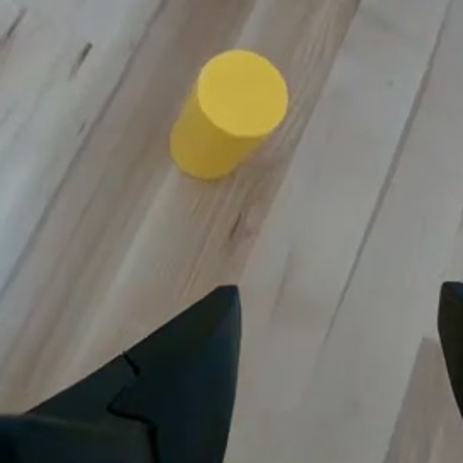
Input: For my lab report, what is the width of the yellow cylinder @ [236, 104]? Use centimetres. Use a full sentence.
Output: To fit around the yellow cylinder @ [236, 104], the fingers should spread 2.7 cm.
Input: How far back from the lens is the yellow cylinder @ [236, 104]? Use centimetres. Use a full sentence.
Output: The scene depth at the yellow cylinder @ [236, 104] is 17.0 cm.
